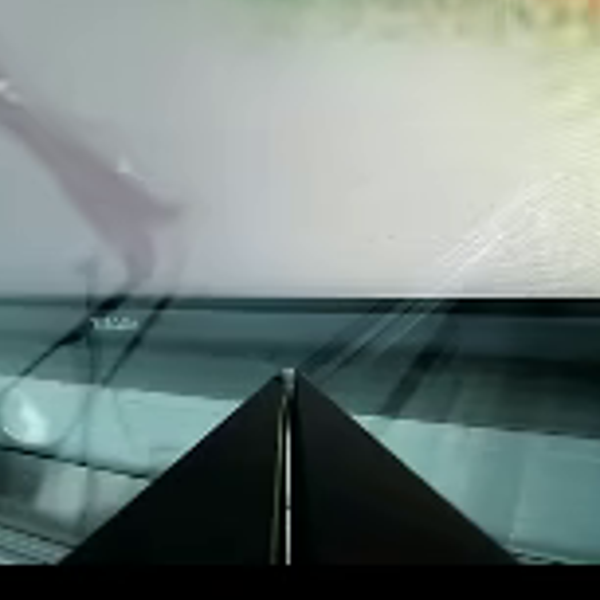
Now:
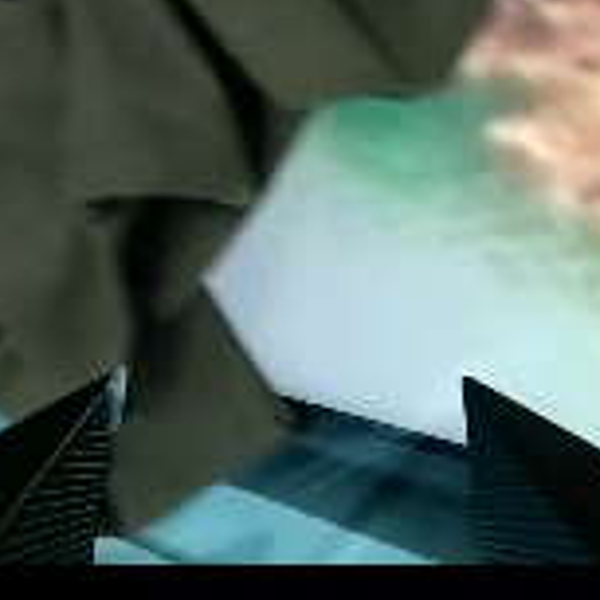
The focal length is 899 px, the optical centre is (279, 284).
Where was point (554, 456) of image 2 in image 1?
on the gripper
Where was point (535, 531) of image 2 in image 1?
on the gripper
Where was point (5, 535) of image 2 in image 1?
on the gripper
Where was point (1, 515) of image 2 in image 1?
on the gripper
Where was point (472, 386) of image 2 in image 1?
on the gripper
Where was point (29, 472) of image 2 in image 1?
on the gripper
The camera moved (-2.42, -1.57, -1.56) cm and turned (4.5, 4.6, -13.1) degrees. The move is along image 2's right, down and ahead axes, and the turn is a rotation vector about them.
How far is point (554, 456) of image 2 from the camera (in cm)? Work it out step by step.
Same point in image 1: it moves with the camera, so can't triangulate
Depth by eye ≈ 15.7 cm
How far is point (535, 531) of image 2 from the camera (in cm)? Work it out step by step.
Same point in image 1: it moves with the camera, so can't triangulate
Depth by eye ≈ 15.6 cm
